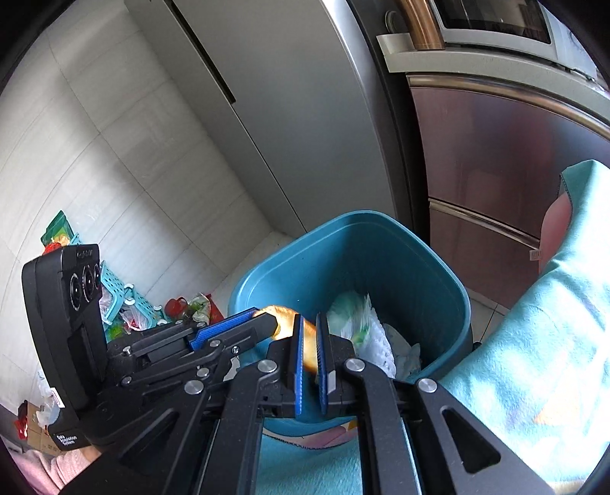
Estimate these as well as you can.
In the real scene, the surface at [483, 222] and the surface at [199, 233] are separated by 1248mm, point to point.
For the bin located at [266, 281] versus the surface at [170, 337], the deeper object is the bin located at [266, 281].
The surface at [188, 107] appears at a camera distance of 838mm.
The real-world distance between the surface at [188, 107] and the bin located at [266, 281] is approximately 1092mm.
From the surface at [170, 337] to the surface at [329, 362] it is 123mm.
